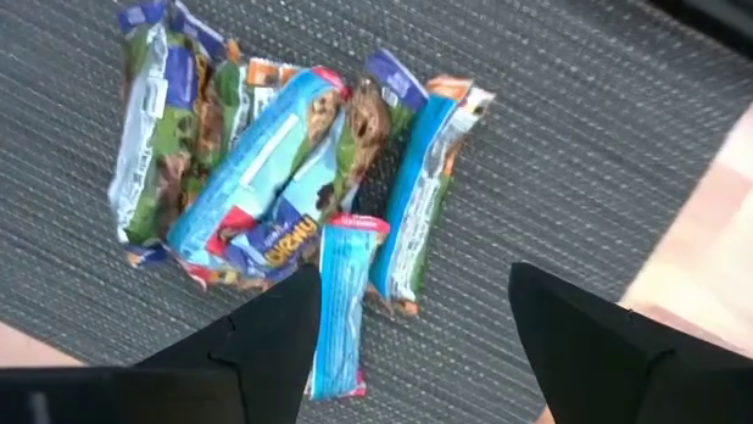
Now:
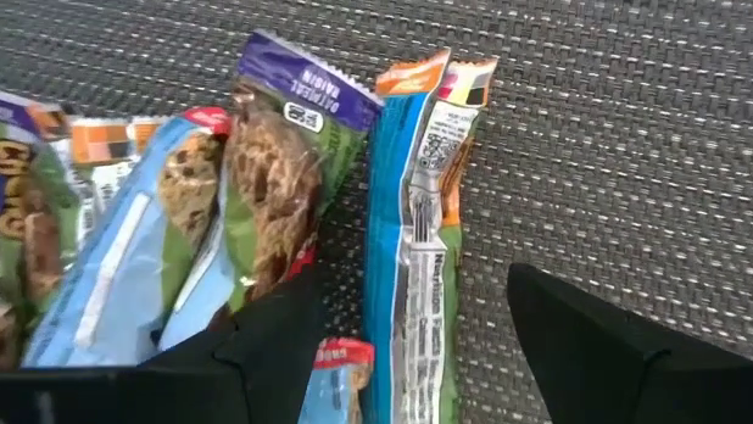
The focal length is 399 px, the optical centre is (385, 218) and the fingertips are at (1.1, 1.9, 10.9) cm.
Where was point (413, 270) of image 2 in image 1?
[421, 191]
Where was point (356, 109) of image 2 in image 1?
[414, 97]
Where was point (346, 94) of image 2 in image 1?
[412, 88]
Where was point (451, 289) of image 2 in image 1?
[438, 207]
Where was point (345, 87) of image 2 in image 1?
[413, 85]
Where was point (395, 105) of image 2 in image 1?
[435, 101]
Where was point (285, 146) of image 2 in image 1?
[379, 111]
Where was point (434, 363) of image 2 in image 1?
[417, 243]
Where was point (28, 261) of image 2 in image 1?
[200, 130]
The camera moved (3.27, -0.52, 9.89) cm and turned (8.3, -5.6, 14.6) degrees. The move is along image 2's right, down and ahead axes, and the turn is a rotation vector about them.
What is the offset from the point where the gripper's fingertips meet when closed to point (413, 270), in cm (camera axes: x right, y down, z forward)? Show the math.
Match in image 1: (421, 191)
Lens distortion: small
With the camera's turn undone = (421, 191) rotated by (-8.3, 5.6, -14.6) degrees = (460, 235)
Disparity in x = 460 - 413 = 47 px
Pixels from centre = 460 - 385 = 75 px
Depth = (focal length × move right - pixels from centre × move ahead) / disparity = (399 × 3.27 - 75 × 9.89) / 47 = (1304.73 - 741.75) / 47 = 562.98 / 47 = 12.0 cm
Right of the camera = (x - centre x) × depth / focal length = (413 - 385) × 12.0 / 399 = 0.8 cm
Down from the camera = (y - centre y) × depth / focal length = (270 - 218) × 12.0 / 399 = 1.6 cm
Offset = (right, down, depth) - fingertips = (0.8, 1.6, 12.0) - (1.1, 1.9, 10.9) = (-0.3, -0.3, 1.1) cm
Between the fingers? maybe
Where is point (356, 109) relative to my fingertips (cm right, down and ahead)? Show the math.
Match in image 1: (414, 97)
Lens distortion: small
With the camera's turn undone = (414, 97) rotated by (-8.3, 5.6, -14.6) degrees = (428, 148)
Disparity in x = 428 - 356 = 72 px
Pixels from centre = 428 - 385 = 43 px
Depth = (focal length × move right - pixels from centre × move ahead) / disparity = (399 × 3.27 - 43 × 9.89) / 72 = (1304.73 - 425.27) / 72 = 879.46 / 72 = 12.2 cm
Right of the camera = (x - centre x) × depth / focal length = (356 - 385) × 12.2 / 399 = -0.9 cm
Down from the camera = (y - centre y) × depth / focal length = (109 - 218) × 12.2 / 399 = -3.3 cm
Offset = (right, down, depth) - fingertips = (-0.9, -3.3, 12.2) - (1.1, 1.9, 10.9) = (-2.0, -5.2, 1.3) cm
Between the fingers? no
